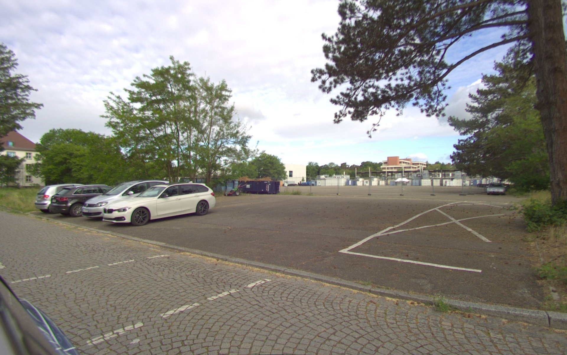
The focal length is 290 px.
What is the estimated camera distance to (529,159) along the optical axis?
113 ft

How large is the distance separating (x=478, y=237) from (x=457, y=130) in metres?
42.4

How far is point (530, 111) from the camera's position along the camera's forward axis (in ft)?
102

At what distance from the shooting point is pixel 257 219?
445 inches

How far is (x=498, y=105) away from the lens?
37642 mm

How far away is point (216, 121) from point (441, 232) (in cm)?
2268

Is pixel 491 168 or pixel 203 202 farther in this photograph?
pixel 491 168

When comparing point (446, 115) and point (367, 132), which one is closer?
point (367, 132)

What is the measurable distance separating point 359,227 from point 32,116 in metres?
75.2

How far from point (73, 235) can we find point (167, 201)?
3225 mm

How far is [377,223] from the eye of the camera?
9.79 metres

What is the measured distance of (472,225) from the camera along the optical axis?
8.71m

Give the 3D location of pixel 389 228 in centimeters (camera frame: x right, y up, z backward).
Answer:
(322, -148, -863)

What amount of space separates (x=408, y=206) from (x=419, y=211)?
1.86 metres

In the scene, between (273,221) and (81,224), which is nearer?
(273,221)

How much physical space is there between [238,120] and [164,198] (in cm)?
1781

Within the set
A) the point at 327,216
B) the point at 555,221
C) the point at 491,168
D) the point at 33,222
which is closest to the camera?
the point at 555,221

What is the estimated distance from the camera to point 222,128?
2482 centimetres

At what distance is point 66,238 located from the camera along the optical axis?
8.51 meters

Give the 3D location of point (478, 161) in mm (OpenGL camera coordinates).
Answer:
(29607, 2214, -43696)

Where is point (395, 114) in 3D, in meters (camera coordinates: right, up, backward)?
(4.73, 2.41, -11.93)

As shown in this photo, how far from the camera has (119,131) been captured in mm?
20203

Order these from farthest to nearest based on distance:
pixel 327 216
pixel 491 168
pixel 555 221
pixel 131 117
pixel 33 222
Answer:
pixel 491 168, pixel 131 117, pixel 33 222, pixel 327 216, pixel 555 221
